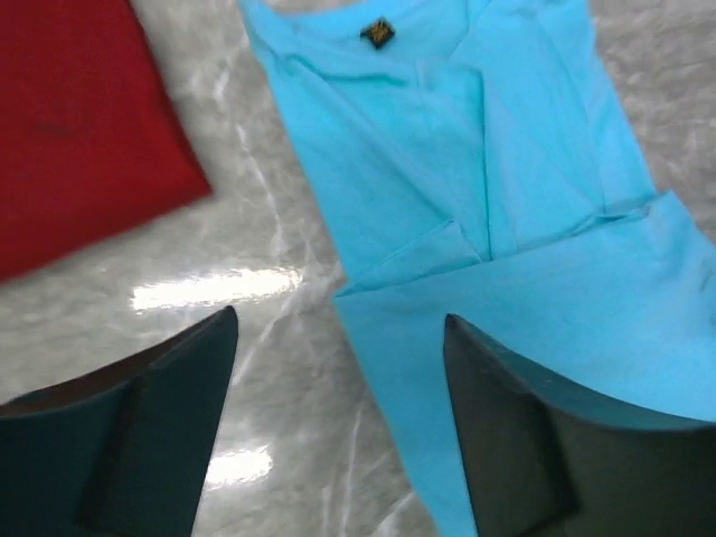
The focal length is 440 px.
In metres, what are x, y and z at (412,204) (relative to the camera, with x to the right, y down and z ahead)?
(0.035, -0.042, 0.278)

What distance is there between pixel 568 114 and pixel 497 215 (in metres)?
0.09

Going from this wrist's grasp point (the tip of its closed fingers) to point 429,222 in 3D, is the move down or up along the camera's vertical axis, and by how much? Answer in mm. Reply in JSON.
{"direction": "up", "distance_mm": 49}

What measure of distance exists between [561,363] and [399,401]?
0.328ft

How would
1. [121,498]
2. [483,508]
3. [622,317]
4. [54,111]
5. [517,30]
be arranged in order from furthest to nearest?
[517,30], [622,317], [54,111], [483,508], [121,498]

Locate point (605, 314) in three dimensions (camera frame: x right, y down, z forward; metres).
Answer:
(0.151, 0.026, 0.262)

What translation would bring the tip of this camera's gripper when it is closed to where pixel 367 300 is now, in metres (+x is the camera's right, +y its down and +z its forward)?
(0.013, 0.000, 0.116)

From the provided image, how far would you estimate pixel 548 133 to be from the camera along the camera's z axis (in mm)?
293

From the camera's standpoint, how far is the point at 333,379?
271 mm

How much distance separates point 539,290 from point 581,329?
3.4 centimetres

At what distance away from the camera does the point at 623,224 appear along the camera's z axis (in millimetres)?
270

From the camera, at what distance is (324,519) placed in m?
0.27

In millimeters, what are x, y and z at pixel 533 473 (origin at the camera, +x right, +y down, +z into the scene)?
(30, 35, 74)

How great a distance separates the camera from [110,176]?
0.23m

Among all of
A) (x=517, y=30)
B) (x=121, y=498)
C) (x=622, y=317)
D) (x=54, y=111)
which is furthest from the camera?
(x=517, y=30)

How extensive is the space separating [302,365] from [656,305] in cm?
22.0

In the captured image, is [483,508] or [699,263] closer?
[483,508]

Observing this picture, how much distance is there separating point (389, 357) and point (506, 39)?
226 mm

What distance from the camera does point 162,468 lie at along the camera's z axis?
0.311ft

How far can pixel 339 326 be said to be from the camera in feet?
0.90

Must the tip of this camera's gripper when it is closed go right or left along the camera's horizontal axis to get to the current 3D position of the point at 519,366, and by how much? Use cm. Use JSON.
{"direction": "right", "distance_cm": 4.2}

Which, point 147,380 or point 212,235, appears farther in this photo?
point 212,235

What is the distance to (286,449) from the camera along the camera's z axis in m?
0.27

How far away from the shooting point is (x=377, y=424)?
0.892 feet

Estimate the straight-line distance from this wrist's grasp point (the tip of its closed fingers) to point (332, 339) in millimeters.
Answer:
126

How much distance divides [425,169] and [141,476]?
0.24 meters
